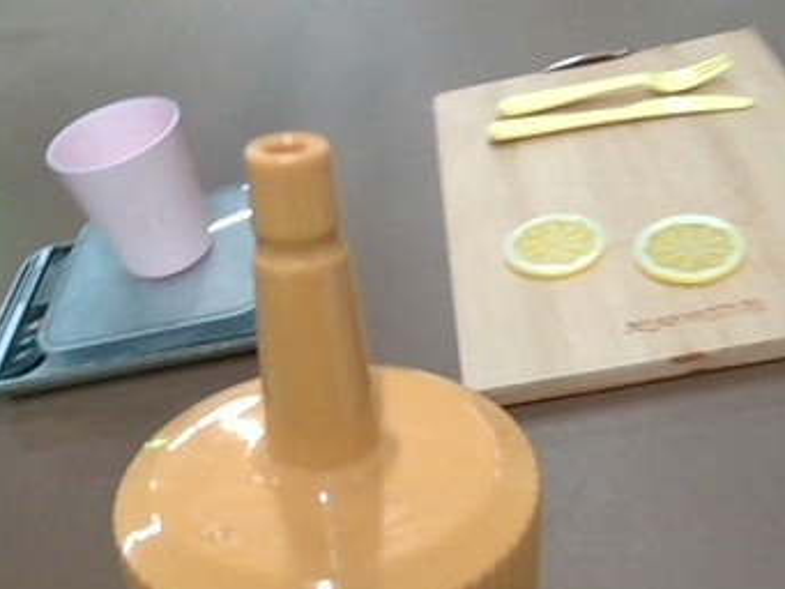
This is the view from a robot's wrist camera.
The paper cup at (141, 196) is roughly 6 cm across.
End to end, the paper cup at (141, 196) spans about 10 cm.
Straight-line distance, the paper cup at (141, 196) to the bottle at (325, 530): 44 cm.
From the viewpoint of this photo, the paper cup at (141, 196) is 49 cm away.
